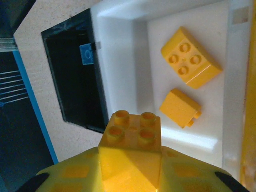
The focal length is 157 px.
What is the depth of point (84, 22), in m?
0.157
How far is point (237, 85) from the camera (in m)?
0.086
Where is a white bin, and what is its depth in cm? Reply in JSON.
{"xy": [128, 48], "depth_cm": 17.5}
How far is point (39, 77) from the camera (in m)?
0.489
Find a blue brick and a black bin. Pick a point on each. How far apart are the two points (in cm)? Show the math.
Blue brick: pixel (87, 54), depth ≈ 25.0 cm
Black bin: pixel (76, 92), depth ≈ 26.4 cm
Offset in the image plane ≈ 6.4 cm
Depth offset = 26.4 - 25.0 = 1.4 cm
Total distance = √(offset in the image plane² + depth offset²) = √(6.4² + 1.4²) = 6.6 cm
